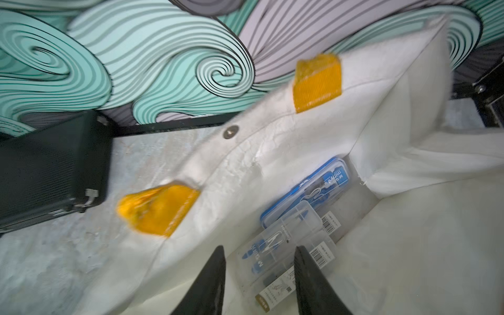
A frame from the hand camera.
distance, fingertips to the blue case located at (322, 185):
0.199 metres
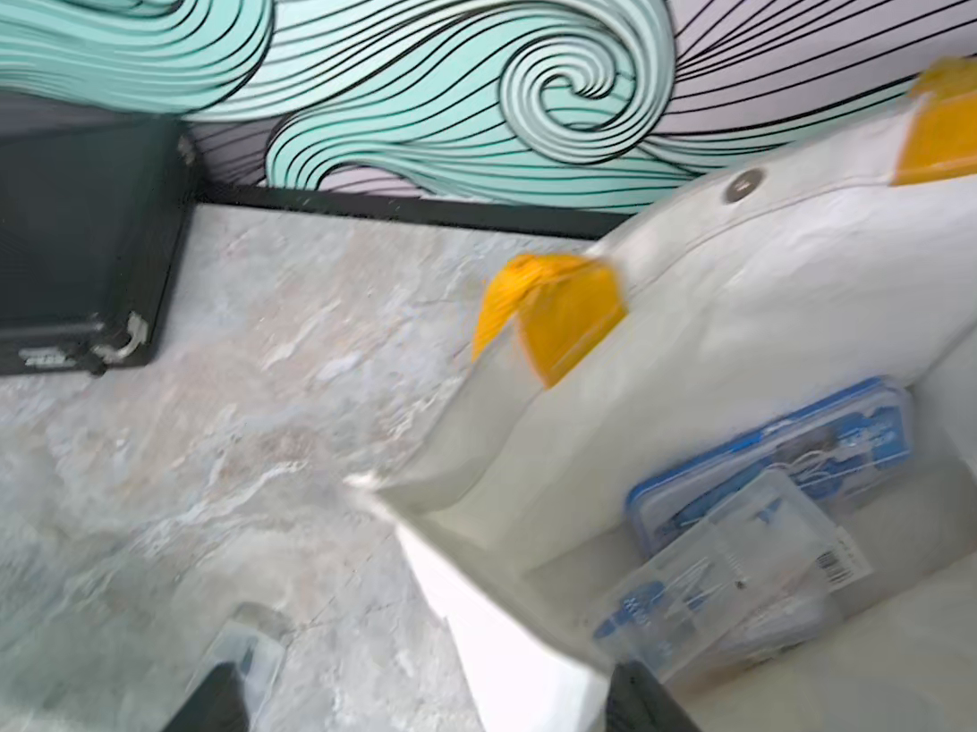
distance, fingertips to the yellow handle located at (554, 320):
0.117 metres
